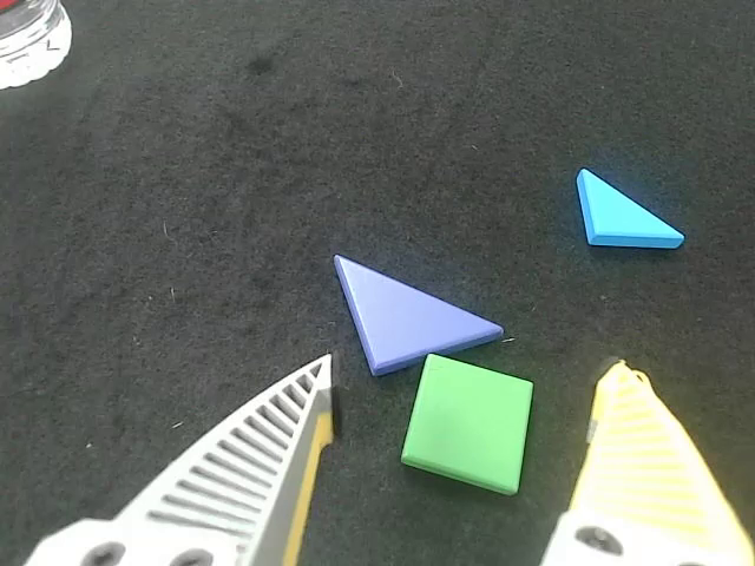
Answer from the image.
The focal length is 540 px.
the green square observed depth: 164 mm
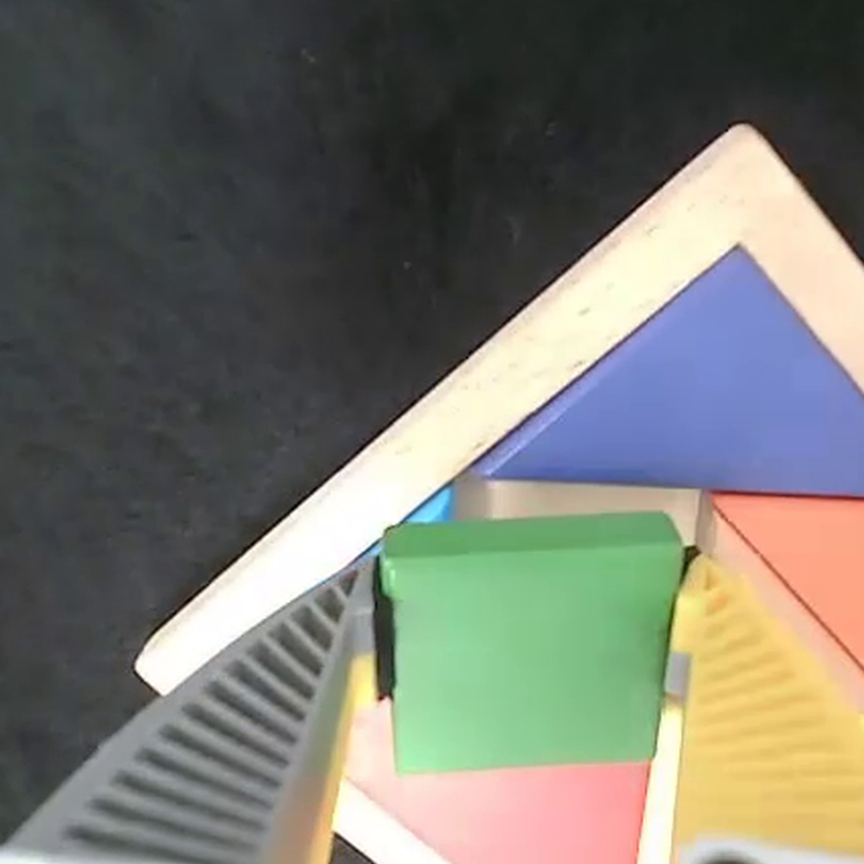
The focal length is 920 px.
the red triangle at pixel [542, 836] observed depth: 156 mm
